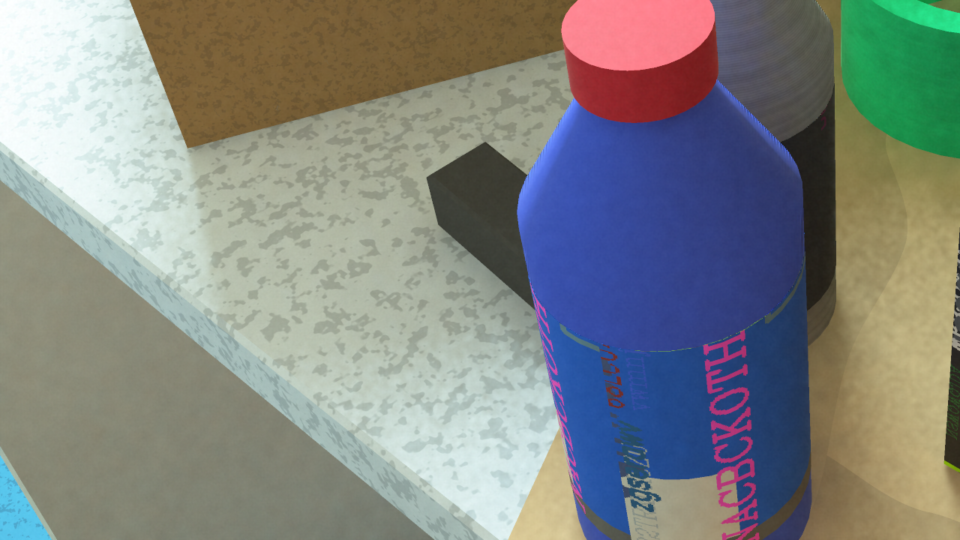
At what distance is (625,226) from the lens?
0.319m

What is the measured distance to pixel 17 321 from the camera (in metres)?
0.992

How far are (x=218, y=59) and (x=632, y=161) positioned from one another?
0.254 meters

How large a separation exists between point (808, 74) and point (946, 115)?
0.116 m

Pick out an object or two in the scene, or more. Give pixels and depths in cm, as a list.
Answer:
- bottle (670, 286): 32.1 cm

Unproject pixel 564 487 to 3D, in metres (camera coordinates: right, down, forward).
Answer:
(0.023, 0.059, 0.427)

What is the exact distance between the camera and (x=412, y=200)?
519 millimetres

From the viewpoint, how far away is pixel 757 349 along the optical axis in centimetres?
34.0

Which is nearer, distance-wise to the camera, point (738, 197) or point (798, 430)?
point (738, 197)

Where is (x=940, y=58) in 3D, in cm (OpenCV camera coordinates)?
(13.5, -6.2, 46.7)

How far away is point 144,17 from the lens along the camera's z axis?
517 millimetres

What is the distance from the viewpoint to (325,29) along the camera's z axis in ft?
1.754

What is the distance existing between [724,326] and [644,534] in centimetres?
7.5

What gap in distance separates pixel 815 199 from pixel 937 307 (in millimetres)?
64

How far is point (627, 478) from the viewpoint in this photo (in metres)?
0.369

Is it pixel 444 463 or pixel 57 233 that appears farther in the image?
pixel 57 233

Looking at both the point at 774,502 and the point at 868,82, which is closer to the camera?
the point at 774,502

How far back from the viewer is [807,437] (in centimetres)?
38.5
